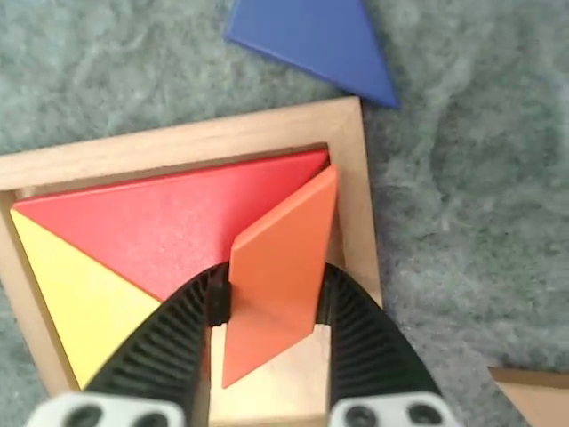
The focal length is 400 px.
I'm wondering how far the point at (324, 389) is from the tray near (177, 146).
3.7 inches.
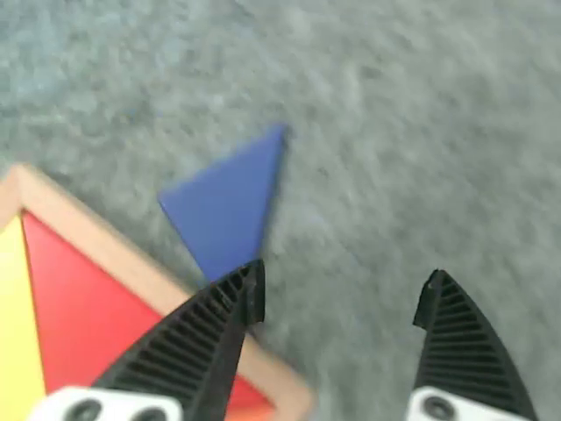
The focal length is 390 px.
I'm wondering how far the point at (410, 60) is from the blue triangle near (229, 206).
3.3 inches.
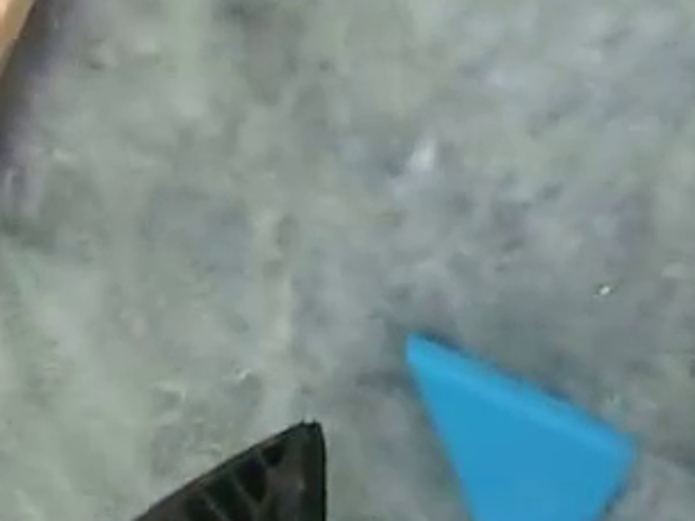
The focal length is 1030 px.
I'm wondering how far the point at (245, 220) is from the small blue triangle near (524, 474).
2.0 inches.
